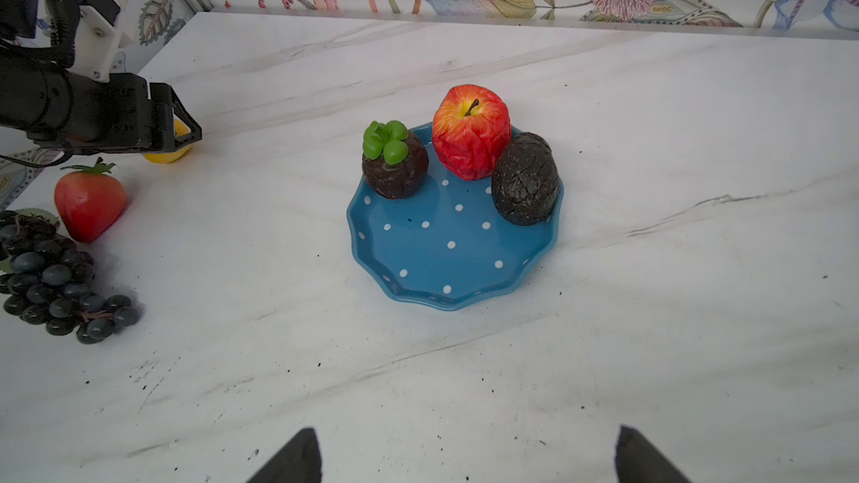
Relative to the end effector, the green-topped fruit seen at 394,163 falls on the left.
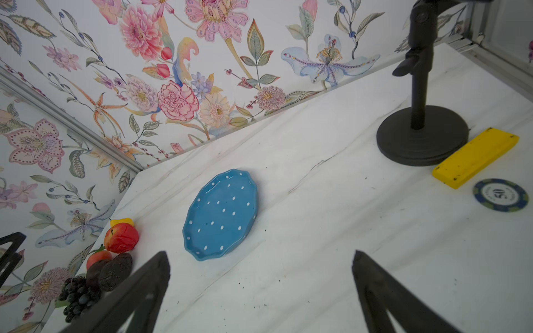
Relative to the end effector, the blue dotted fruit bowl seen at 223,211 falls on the left.
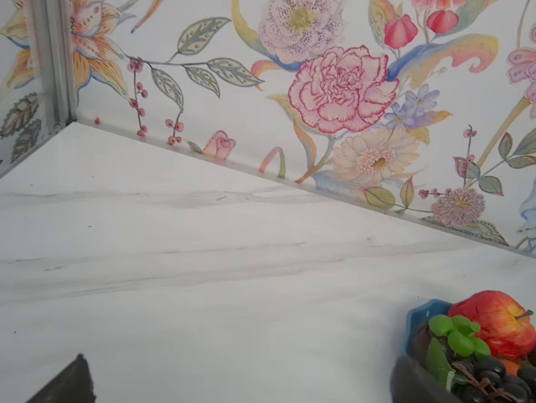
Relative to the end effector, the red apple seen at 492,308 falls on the right.
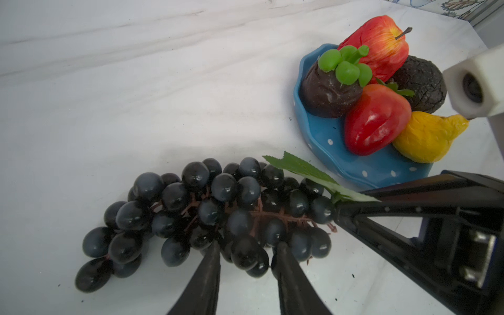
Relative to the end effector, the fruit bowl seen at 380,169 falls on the right.
